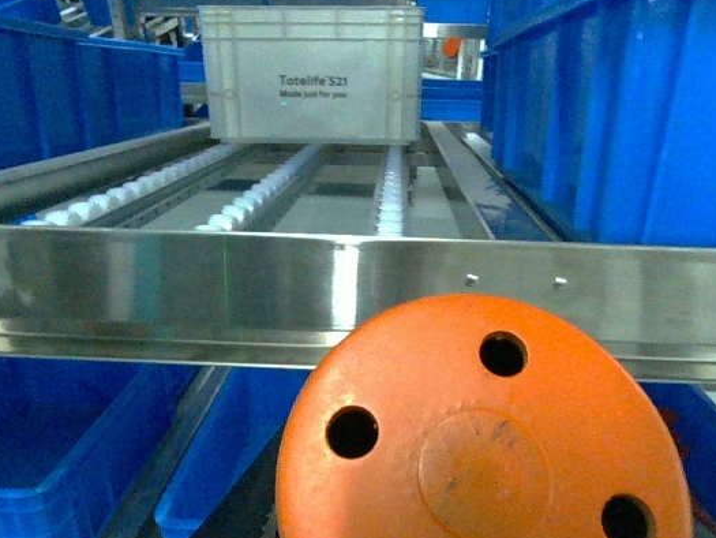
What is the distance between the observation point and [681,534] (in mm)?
60

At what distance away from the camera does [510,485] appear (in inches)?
2.45

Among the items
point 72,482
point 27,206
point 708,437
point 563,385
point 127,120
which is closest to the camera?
point 563,385

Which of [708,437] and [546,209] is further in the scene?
[708,437]

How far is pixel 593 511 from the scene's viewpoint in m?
0.061

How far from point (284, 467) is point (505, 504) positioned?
1.05 inches

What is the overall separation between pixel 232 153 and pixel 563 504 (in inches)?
37.08

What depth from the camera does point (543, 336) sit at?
67 millimetres

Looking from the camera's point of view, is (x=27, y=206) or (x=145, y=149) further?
(x=145, y=149)

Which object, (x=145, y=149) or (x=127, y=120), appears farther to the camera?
(x=127, y=120)

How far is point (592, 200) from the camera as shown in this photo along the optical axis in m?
0.368

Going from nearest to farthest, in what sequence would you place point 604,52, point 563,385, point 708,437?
point 563,385 → point 604,52 → point 708,437

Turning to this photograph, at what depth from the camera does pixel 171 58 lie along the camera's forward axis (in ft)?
3.721

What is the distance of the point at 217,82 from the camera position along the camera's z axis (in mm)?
964

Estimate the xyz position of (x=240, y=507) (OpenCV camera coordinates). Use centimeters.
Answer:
(-1.5, 3.1, 7.0)

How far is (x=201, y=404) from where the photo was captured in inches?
42.93

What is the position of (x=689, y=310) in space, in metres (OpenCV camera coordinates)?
(0.212, 0.027, 0.342)

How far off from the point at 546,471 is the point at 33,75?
2.550 feet

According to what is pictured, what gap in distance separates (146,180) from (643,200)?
0.545m

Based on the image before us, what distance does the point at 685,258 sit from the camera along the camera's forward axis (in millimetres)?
328

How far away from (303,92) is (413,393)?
3.156ft

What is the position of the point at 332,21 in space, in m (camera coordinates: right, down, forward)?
(-0.042, -0.407, 0.924)
